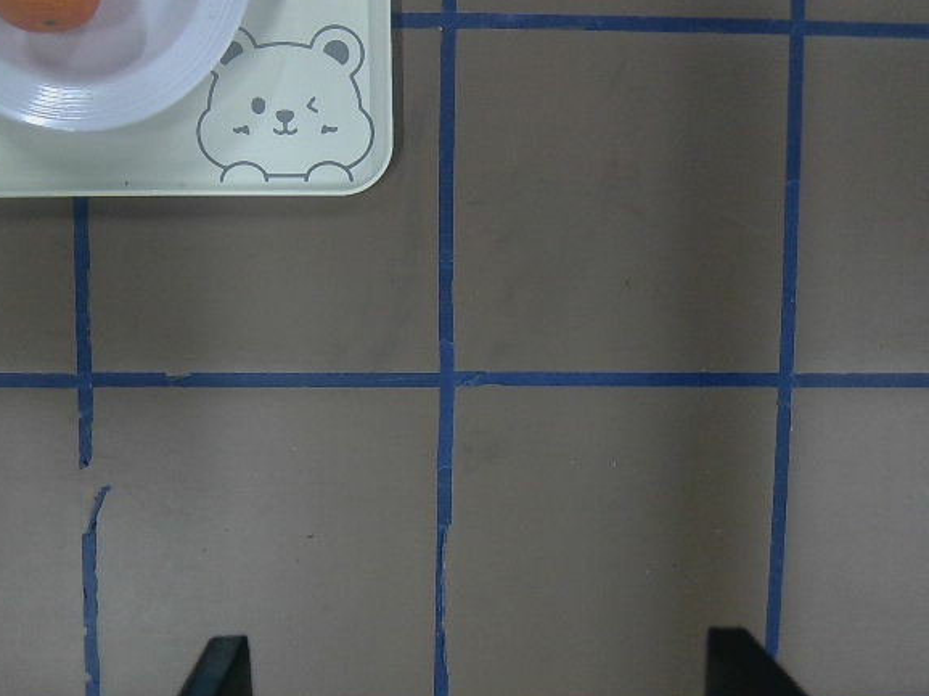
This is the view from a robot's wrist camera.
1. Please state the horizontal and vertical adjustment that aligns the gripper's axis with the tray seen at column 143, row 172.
Roughly 19.5 centimetres to the left and 15.7 centimetres up.
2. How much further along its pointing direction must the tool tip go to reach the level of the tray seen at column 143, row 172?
35.4 centimetres from the fingertips.
